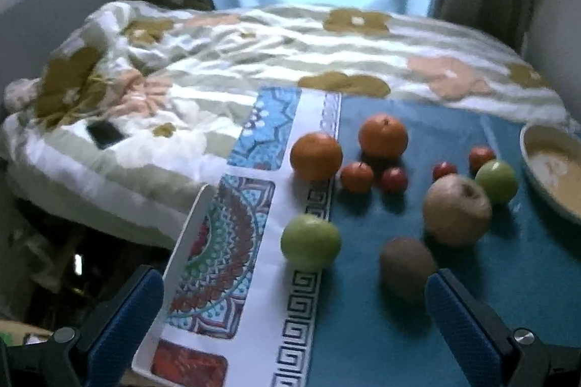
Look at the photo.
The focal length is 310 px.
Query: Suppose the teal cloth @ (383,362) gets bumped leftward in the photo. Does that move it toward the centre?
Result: yes
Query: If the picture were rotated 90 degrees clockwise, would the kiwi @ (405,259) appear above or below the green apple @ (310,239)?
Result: below
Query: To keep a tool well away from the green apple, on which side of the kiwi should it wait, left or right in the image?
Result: right
